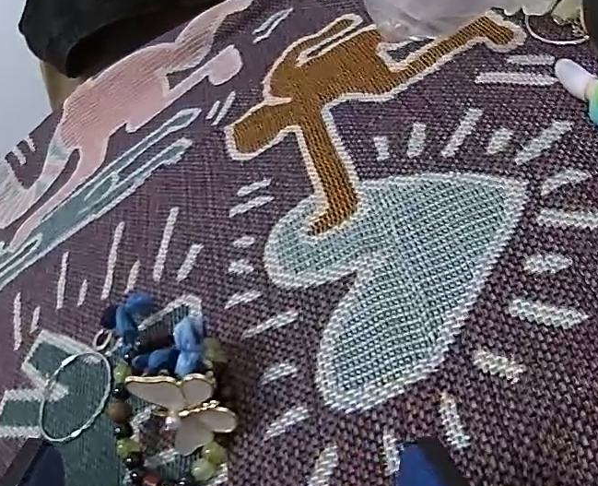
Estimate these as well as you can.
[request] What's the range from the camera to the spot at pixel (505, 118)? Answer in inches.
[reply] About 9.1 inches.
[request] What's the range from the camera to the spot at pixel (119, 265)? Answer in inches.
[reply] About 12.2 inches.
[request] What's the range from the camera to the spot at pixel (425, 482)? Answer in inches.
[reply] About 4.0 inches.
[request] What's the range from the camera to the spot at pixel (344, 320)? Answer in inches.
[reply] About 8.1 inches.
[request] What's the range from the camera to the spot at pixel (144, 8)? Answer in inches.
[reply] About 23.7 inches.
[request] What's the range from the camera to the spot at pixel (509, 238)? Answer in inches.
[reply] About 7.6 inches.
